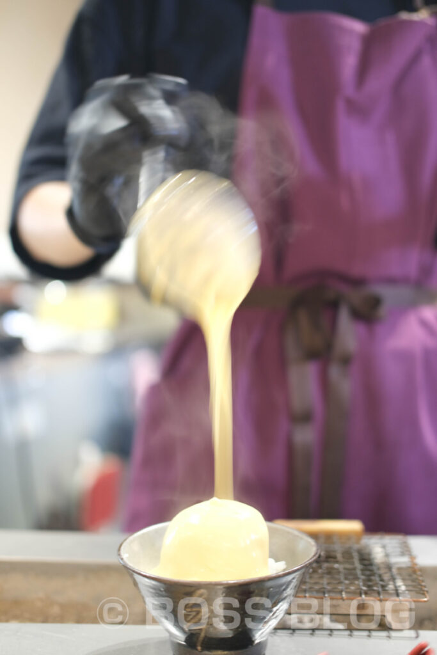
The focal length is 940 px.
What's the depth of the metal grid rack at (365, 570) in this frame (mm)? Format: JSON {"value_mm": 647}
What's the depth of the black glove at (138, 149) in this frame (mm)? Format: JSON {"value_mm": 745}
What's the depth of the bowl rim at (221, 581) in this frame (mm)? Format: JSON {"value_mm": 536}
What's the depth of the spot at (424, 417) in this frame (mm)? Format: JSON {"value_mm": 839}
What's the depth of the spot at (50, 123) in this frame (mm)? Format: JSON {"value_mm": 865}
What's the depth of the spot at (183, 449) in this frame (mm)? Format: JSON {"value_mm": 864}
